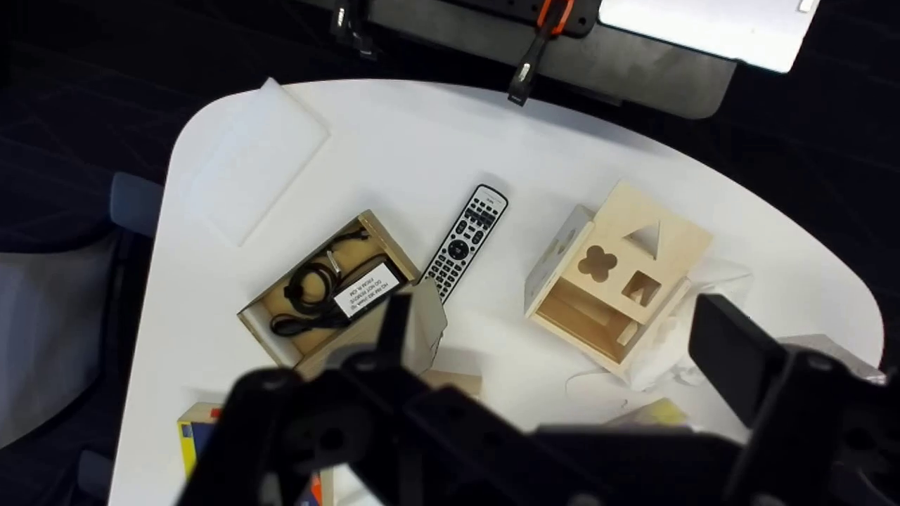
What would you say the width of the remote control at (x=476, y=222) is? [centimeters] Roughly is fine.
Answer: ~5 centimeters
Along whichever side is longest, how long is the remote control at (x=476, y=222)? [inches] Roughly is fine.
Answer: ~6 inches
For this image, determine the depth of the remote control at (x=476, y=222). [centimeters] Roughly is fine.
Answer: ~73 centimeters
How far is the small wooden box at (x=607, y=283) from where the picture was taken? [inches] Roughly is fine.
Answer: ~24 inches
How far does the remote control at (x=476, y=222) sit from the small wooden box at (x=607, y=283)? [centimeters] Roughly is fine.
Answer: ~20 centimeters
